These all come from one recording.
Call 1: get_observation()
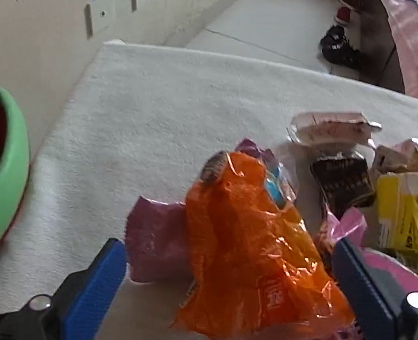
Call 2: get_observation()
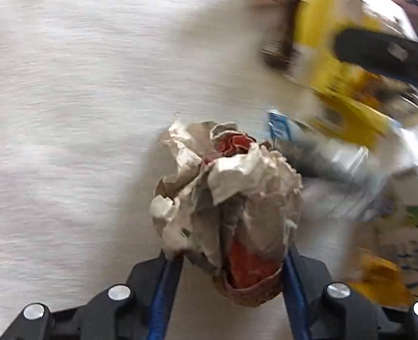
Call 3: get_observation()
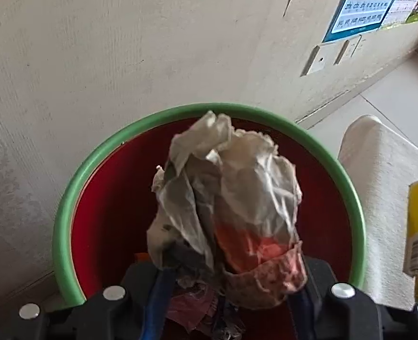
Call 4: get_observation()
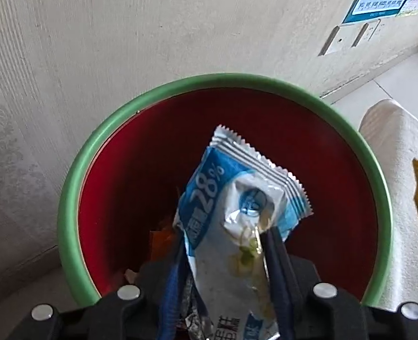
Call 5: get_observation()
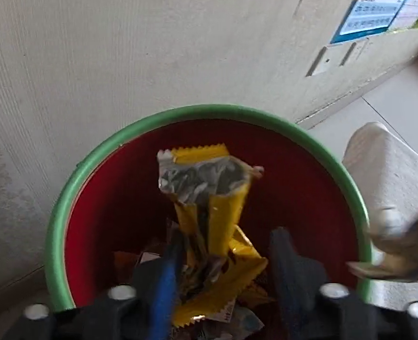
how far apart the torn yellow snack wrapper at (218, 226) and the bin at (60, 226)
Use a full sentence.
The straight-line distance between the torn yellow snack wrapper at (218, 226) and the bin at (60, 226) is 12.9 centimeters.
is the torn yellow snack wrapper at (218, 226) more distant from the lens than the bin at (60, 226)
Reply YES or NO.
NO
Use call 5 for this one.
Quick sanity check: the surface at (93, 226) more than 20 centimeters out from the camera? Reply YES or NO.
YES
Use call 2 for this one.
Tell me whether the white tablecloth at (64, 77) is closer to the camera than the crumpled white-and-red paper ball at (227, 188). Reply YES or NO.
NO
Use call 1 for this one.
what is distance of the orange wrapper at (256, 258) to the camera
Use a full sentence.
The orange wrapper at (256, 258) has a depth from the camera of 13.9 centimeters.
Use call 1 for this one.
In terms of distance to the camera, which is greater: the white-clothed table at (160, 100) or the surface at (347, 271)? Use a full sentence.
Looking at the white-clothed table at (160, 100) and the surface at (347, 271), the one further back is the white-clothed table at (160, 100).
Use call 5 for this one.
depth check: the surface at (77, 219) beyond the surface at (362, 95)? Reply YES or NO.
NO
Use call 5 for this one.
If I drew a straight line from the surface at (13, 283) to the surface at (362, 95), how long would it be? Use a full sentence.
Between the surface at (13, 283) and the surface at (362, 95), the distance is 141.8 centimeters.
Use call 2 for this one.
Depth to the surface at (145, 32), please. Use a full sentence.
From where the picture was taken, the surface at (145, 32) is about 17.2 centimeters away.
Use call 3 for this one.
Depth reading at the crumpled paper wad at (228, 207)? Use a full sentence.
The crumpled paper wad at (228, 207) has a depth from the camera of 8.2 centimeters.
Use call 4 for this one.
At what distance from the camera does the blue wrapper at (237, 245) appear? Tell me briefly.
The depth of the blue wrapper at (237, 245) is 10.3 centimeters.
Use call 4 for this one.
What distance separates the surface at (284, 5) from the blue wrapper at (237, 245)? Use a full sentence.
The 3D distance between the surface at (284, 5) and the blue wrapper at (237, 245) comes to 40.1 centimeters.
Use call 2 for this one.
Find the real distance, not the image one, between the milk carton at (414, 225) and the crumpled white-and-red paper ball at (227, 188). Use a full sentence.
A string stretched from the milk carton at (414, 225) to the crumpled white-and-red paper ball at (227, 188) would measure 14.3 centimeters.
